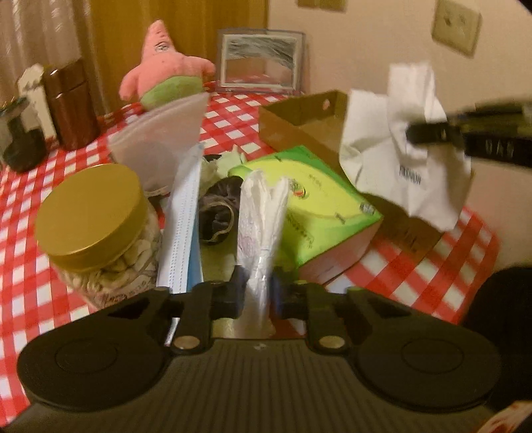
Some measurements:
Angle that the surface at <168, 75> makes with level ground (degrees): 72
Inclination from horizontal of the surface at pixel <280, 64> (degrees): 76
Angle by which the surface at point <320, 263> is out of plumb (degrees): 1
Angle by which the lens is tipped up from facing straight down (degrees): 42
